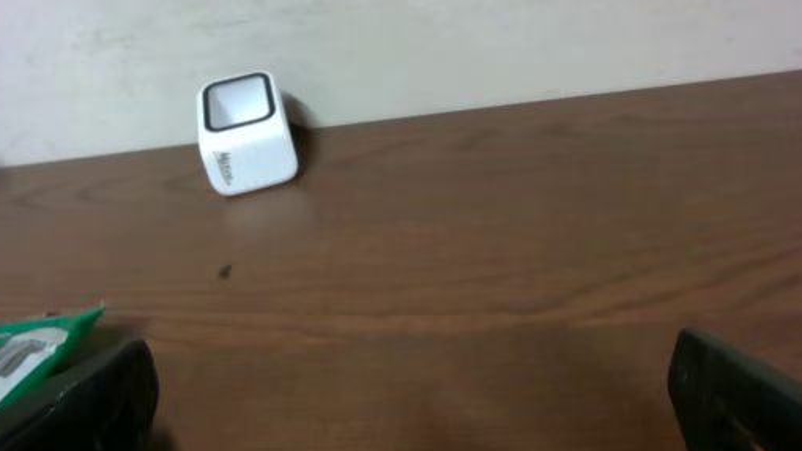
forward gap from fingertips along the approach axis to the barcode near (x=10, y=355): 0.16 meters.
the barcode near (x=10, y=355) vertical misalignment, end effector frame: Down by 0.14 meters.
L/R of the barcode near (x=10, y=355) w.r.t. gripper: Left.
